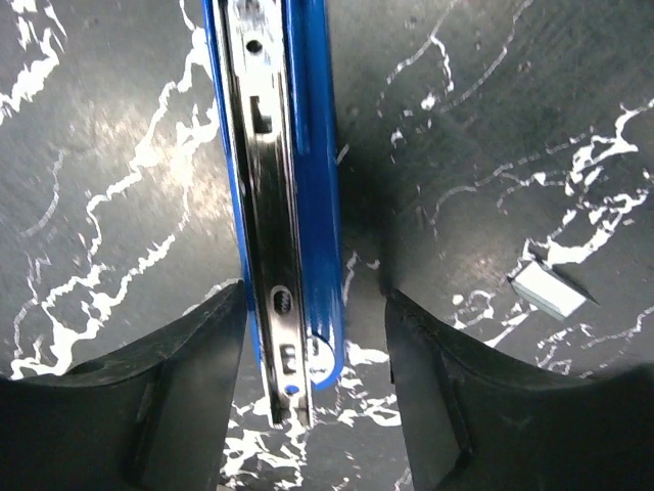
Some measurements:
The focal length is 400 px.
> How much distance separates the camera from the spot at (600,187)? No need to be exact.
Roughly 13cm.
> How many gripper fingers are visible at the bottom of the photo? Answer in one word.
Two
> depth from camera for the blue stapler near (308,152)
No need to be exact.
Roughly 12cm.
> Estimate the distance from the camera to the spot at (147,383). No need to be exact.
Roughly 7cm.
> Let me check the distance from the blue stapler near (308,152) to the spot at (360,314). No need to be exact.
Roughly 7cm.
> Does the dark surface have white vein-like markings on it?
Yes, it has white veins.
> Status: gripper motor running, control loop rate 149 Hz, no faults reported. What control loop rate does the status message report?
149 Hz
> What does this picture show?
A dark gripper reaches over a blue and metal stapler on a black, white-veined marble-look surface, with a small pale block off to the right.
